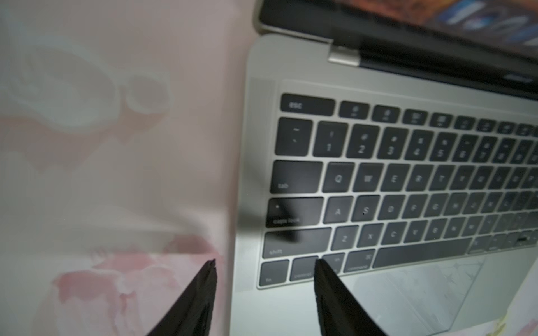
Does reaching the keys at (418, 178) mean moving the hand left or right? right
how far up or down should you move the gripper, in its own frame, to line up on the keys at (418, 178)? 3.2 cm up
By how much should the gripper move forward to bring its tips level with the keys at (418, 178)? 3.0 cm
